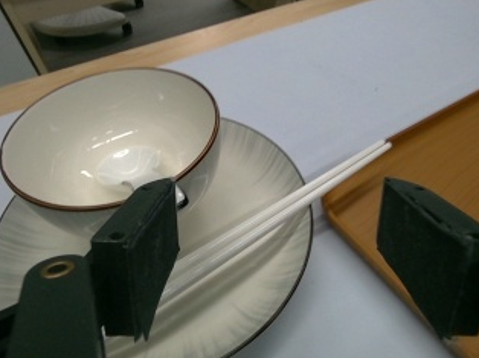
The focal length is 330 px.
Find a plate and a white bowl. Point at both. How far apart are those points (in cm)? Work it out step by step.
Plate: at (209, 322), depth ≈ 17.3 cm
White bowl: at (125, 110), depth ≈ 21.7 cm
Gap across the image ≈ 13.5 cm
Depth gap = 21.7 − 17.3 = 4.4 cm
Straight-line distance = √(gap across the image² + depth gap²) = √(13.5² + 4.4²) = 14.2 cm
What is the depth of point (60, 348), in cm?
4.8
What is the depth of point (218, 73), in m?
0.342
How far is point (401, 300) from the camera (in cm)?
18.4
